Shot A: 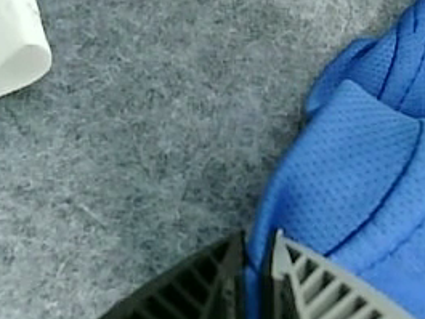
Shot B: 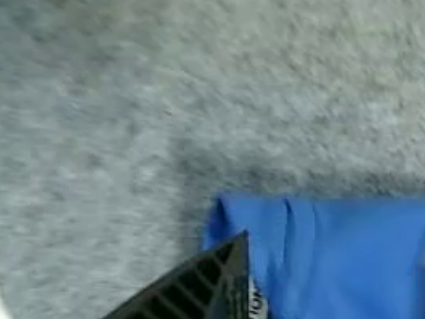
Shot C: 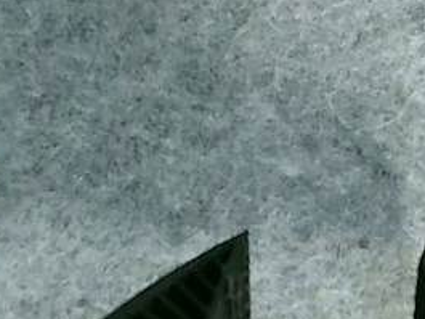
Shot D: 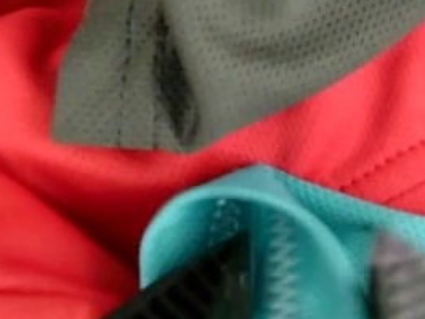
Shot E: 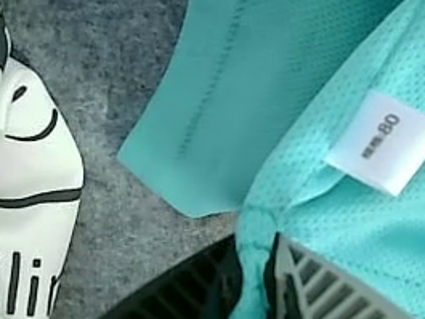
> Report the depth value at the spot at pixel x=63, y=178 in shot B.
206 mm.
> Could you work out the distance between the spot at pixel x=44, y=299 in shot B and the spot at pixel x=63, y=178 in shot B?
33 mm.
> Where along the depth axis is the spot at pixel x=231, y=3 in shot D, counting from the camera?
124 mm.
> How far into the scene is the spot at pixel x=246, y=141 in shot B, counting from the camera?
208 mm.
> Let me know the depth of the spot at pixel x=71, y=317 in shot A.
160 mm.
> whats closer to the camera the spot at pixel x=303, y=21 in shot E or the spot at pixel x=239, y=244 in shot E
The spot at pixel x=239, y=244 in shot E.
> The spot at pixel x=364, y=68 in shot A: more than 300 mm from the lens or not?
No.
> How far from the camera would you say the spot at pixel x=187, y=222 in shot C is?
136 mm.
